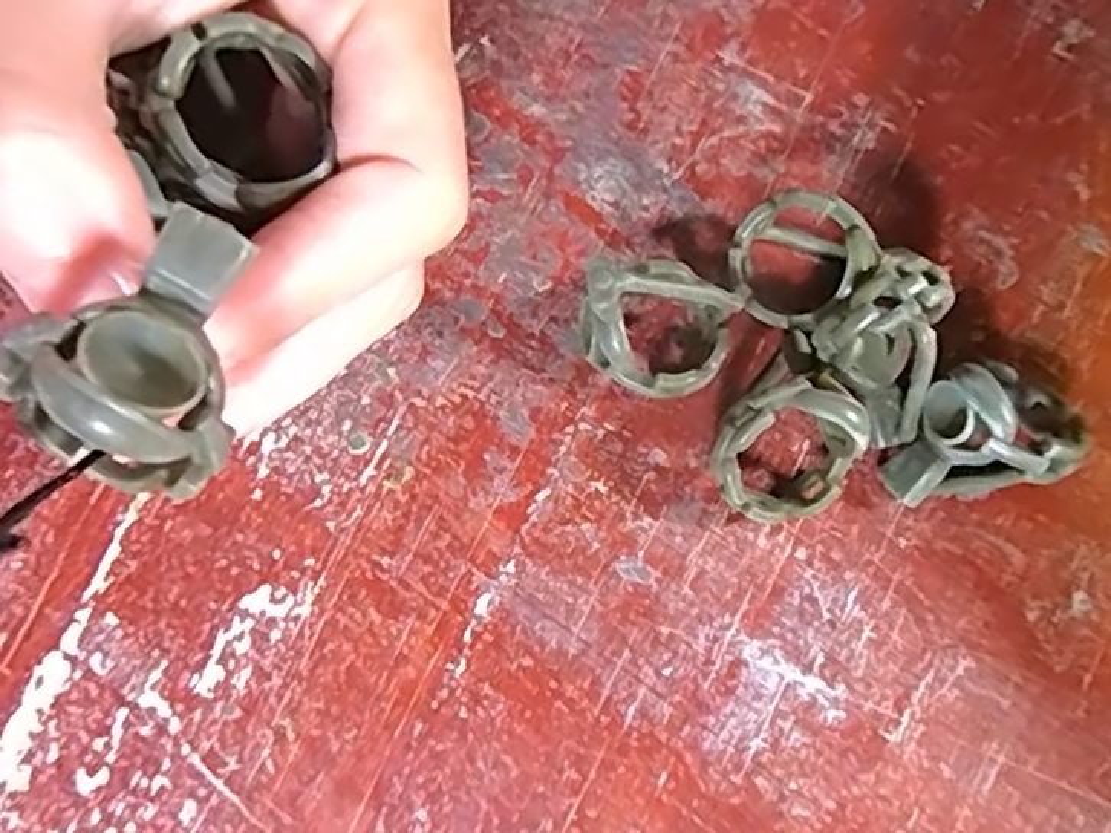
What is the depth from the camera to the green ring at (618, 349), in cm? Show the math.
Edges: (581, 306), (744, 306)
True size across the line of sight ≈ 2.8 cm
Apparent size = 744 - 581 = 163 px
Focal length ≈ 850 px
Distance from the camera = focal length × true size / apparent size = 850 × 2.8 / 163 = 14.6 cm
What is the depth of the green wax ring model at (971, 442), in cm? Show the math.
Edges: (879, 466), (1087, 427)
True size across the line of sight ≈ 3.6 cm
Apparent size = √((1087 - 879)² + (466 - 427)²) = 212 px
Distance from the camera = focal length × true size / apparent size = 850 × 3.6 / 212 = 14.4 cm
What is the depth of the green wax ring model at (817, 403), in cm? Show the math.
Edges: (840, 385), (733, 509)
True size across the line of sight ≈ 2.8 cm
Apparent size = √((840 - 733)² + (509 - 385)²) = 164 px
Distance from the camera = focal length × true size / apparent size = 850 × 2.8 / 164 = 14.5 cm
